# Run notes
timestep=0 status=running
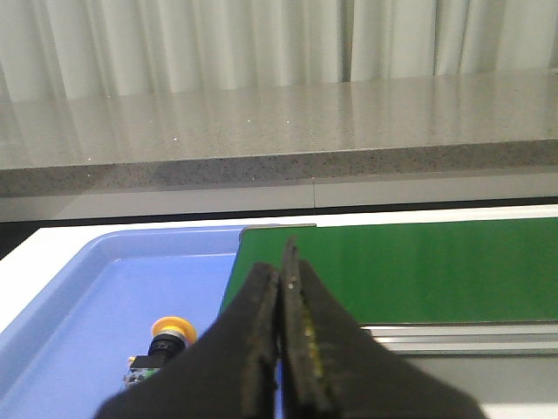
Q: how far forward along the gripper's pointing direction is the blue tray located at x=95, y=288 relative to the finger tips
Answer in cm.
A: 31.3 centimetres
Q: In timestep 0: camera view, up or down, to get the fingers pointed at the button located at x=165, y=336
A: down
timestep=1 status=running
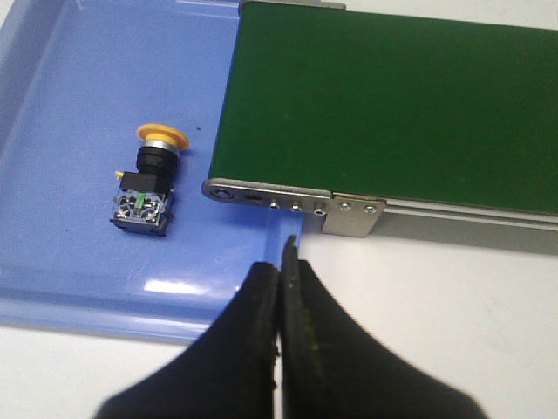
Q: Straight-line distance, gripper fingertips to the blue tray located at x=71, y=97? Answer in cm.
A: 31.3 centimetres
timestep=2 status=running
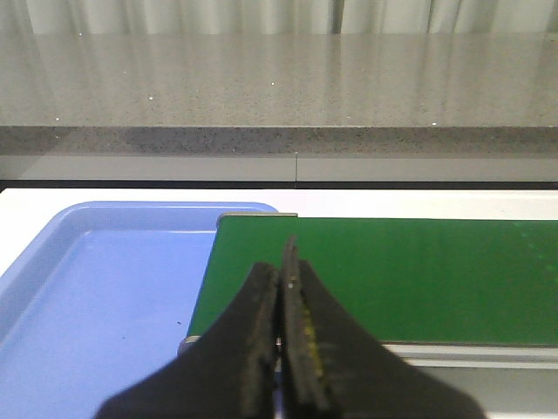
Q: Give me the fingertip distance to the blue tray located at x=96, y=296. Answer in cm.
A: 35.6 centimetres
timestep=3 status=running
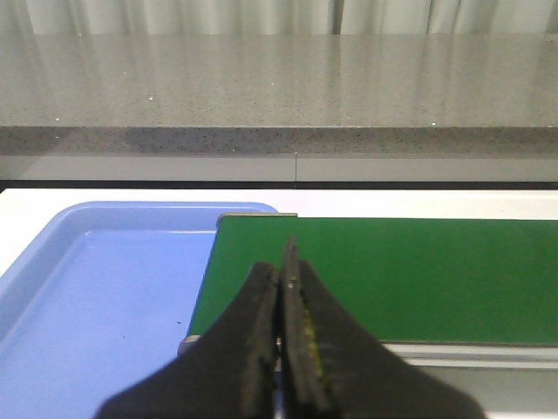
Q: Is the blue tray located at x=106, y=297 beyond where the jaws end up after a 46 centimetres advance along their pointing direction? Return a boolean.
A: false
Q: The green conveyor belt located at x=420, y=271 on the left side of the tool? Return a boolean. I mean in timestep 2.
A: false
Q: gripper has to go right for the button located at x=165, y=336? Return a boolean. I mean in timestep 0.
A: false
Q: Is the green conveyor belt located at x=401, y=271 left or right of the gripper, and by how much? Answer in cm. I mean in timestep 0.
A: right by 10.3 centimetres
